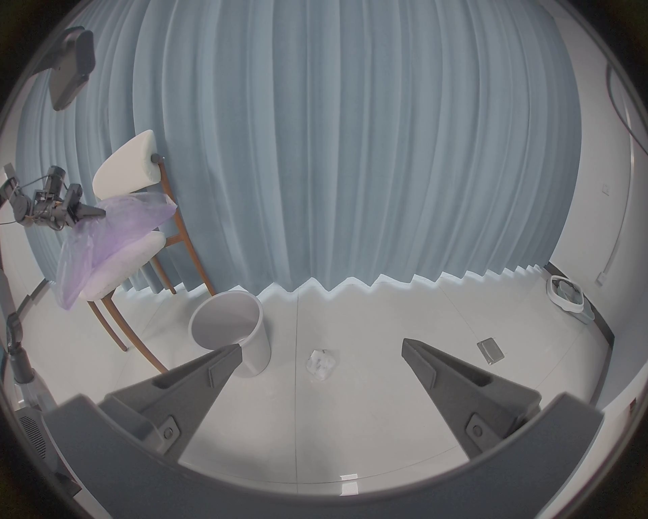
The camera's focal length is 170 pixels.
Taking depth into account, what's the distance between pixel 226,223 and pixel 456,280 (centimetres)?
118.9
how far is it pixel 220,334 to pixel 309,317
Report lengths in centimetres.
35.8
How far from the camera would you say pixel 226,223 is (centimetres)?
65.9
what is distance of pixel 182,191 to the camera
Report lengths in centimetres.
51.6
I'd like the distance from the camera to pixel 220,334. Report lengths in centimetres.
53.8
distance from camera to pixel 347,257 (centimetres)?
78.5
